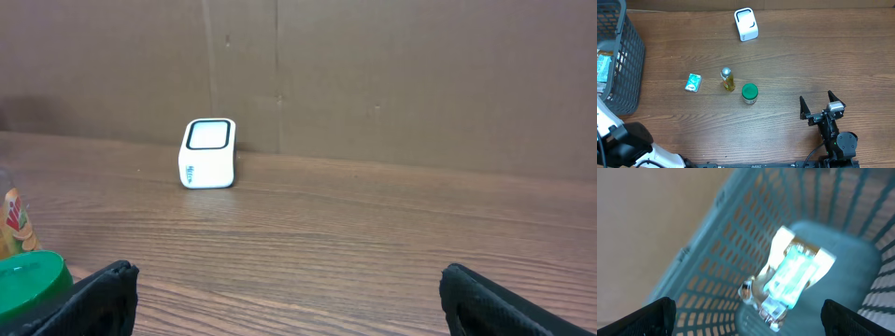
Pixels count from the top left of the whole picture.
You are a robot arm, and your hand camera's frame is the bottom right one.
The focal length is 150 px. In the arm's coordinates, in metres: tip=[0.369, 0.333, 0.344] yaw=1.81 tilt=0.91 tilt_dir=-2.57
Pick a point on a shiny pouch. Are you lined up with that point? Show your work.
Shiny pouch: pixel (795, 277)
Spot straight below the gripper: (796, 312)
Offset right in the image ≈ 0.010 m
Offset up in the image ≈ 0.075 m
Image right, in the arm's axes = (cos(yaw), sin(yaw)) = (cos(1.81), sin(1.81)) = (-0.237, 0.972)
Image up, in the arm's axes = (-sin(yaw), cos(yaw)) = (-0.972, -0.237)
Move = offset right × image right + offset up × image up = 0.010 × (-0.237, 0.972) + 0.075 × (-0.972, -0.237) = (-0.075, -0.008) m
Goal = tip + move = (0.369, 0.333) + (-0.075, -0.008) = (0.294, 0.325) m
Length of the move = √((-0.075)² + (-0.008)²) = 0.075 m
Lined up (within 0.02 m)? 0.075 ≥ 0.02, so no
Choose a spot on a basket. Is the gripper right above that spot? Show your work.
Basket: pixel (713, 248)
Spot straight below the gripper: (796, 312)
Offset right in the image ≈ -0.103 m
Offset up in the image ≈ 0.099 m
Image right, in the arm's axes = (cos(yaw), sin(yaw)) = (cos(1.81), sin(1.81)) = (-0.237, 0.972)
Image up, in the arm's axes = (-sin(yaw), cos(yaw)) = (-0.972, -0.237)
Move = offset right × image right + offset up × image up = -0.103 × (-0.237, 0.972) + 0.099 × (-0.972, -0.237) = (-0.072, -0.124) m
Goal = tip + move = (0.369, 0.333) + (-0.072, -0.124) = (0.297, 0.209) m
Length of the move = √((-0.072)² + (-0.124)²) = 0.143 m
Lined up (within 0.02 m)? 0.143 ≥ 0.02, so no
